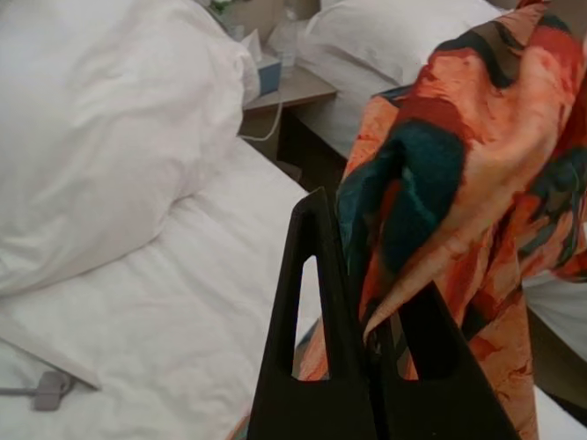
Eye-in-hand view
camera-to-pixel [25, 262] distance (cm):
81.4
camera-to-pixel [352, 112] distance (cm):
177.4
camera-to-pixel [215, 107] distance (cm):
109.6
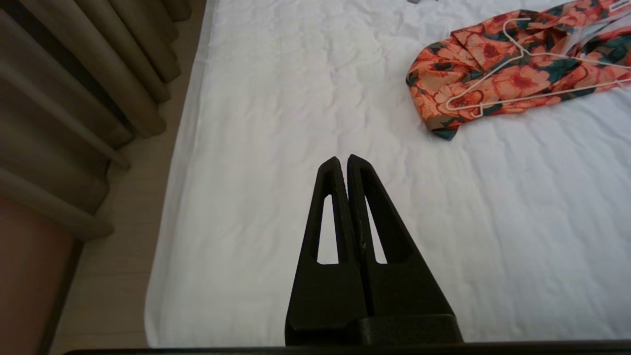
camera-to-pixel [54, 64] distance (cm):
103.8
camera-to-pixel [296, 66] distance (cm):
77.9
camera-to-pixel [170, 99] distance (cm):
163.5
